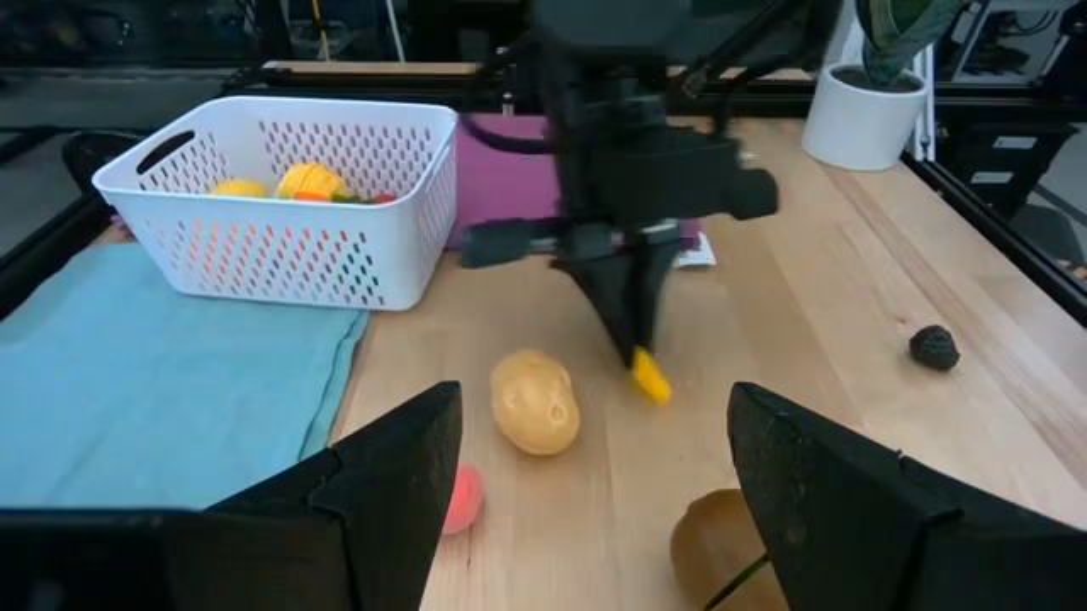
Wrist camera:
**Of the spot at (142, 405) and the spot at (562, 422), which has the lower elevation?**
The spot at (142, 405).

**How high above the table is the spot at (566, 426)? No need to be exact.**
23 mm.

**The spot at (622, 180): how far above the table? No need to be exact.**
119 mm.

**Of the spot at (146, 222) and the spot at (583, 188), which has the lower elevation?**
The spot at (146, 222).

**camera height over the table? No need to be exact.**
241 mm.

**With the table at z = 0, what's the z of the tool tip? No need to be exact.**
154 mm.

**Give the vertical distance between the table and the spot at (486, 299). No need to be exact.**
0 mm.

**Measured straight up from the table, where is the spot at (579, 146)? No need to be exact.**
120 mm.

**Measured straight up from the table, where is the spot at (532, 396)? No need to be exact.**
31 mm.

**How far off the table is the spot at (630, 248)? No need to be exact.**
70 mm.

